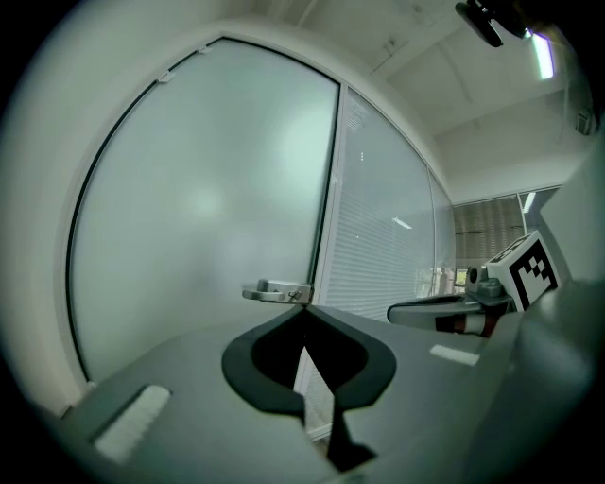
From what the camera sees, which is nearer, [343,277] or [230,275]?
[230,275]

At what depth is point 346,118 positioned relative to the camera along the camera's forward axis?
0.588 metres

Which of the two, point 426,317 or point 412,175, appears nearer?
point 426,317

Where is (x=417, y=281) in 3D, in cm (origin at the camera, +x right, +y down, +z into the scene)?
(78.8, 28.1, 80.6)

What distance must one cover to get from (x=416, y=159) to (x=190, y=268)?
1.705 metres

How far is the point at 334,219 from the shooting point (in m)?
0.494

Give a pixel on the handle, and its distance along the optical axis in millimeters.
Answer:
(275, 293), 393 millimeters

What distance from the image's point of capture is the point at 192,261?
1.061ft

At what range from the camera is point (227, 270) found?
14.28 inches

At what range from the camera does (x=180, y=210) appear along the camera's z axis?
1.032 feet

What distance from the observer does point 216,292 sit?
1.131 feet

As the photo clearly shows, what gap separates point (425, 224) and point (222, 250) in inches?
52.05

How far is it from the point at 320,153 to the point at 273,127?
0.211 metres

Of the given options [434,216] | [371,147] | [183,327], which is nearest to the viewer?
[183,327]

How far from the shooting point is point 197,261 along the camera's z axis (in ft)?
1.080

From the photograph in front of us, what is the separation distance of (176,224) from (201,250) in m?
0.103

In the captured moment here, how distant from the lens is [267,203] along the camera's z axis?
0.424m

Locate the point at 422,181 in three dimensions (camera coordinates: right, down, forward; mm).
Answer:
(1042, -511, 978)
